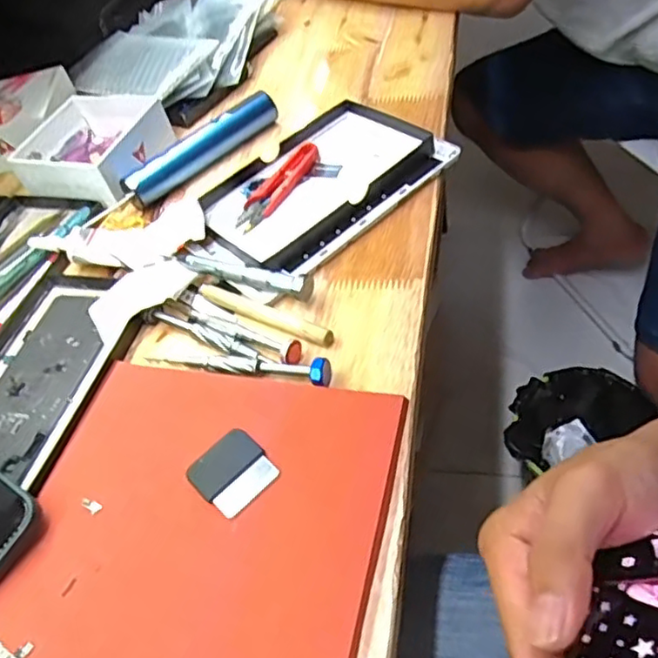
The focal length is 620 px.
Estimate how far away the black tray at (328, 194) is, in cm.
48.8
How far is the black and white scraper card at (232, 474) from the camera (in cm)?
33.9
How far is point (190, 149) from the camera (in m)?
0.527
